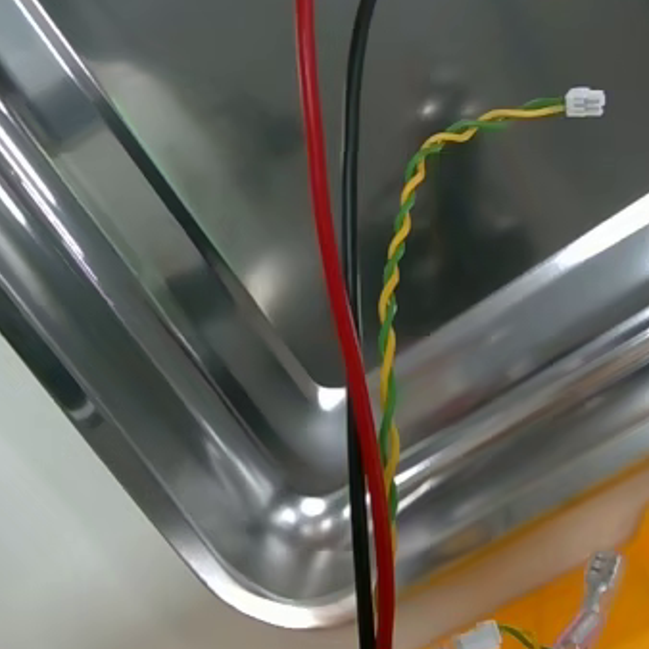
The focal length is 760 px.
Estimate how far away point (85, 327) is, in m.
0.222
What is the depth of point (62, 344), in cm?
21.3
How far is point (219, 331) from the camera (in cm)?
23.7
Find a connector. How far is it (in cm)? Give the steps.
Location: (588, 106)
Endpoints: (565, 102), (605, 102)
Span in pixels = 605 - 565 = 40 px
Real span ≈ 1.1 cm
Distance from the camera = focal length · real span / span in pixels = 760 · 1.1 / 40 = 20.9 cm
